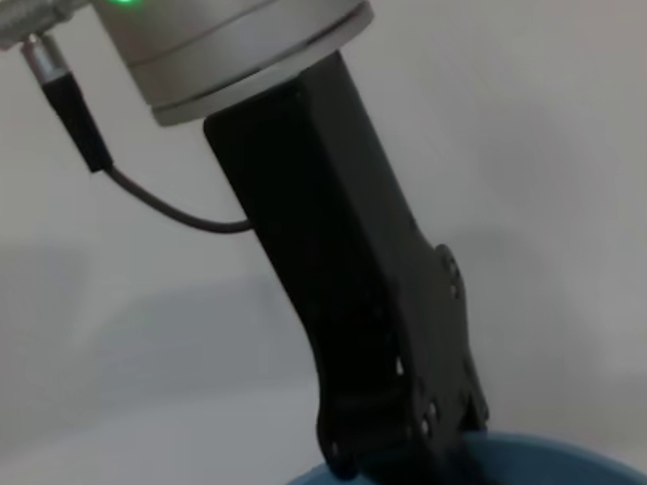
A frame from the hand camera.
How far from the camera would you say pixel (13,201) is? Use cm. ~53.0 cm
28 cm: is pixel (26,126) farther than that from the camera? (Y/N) Y
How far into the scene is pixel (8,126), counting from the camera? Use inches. ~22.5 in
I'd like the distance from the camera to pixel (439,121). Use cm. ~53.3 cm
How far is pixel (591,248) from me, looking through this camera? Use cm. ~46.5 cm
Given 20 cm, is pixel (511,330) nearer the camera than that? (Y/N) N
